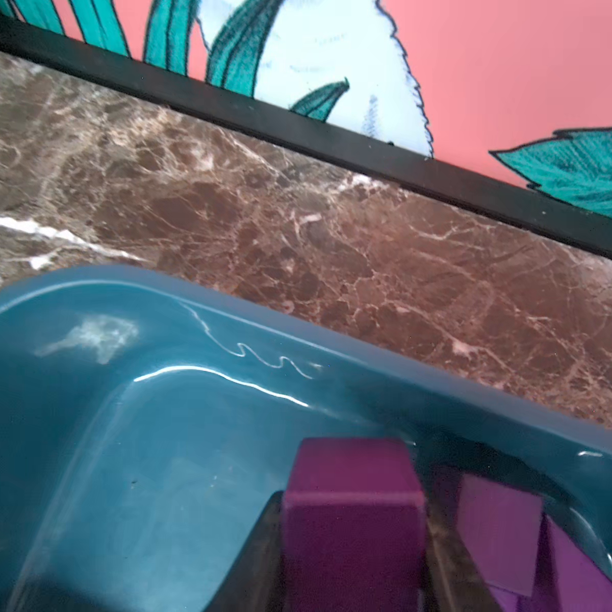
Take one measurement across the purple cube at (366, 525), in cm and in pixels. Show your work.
Physical span ~ 3.0 cm
Opposite edges: (282, 525), (425, 525)
Apparent span = 425 - 282 = 143 px
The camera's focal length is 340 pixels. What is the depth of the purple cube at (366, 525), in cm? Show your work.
Depth = focal length * physical span / apparent span = 340 * 3.0 / 143 = 7.1 cm
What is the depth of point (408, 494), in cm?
7.3
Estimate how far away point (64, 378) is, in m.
0.119
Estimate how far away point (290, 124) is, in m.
0.208
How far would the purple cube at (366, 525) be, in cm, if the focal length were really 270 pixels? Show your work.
Depth = focal length * physical span / apparent span = 270 * 3.0 / 143 = 5.7 cm
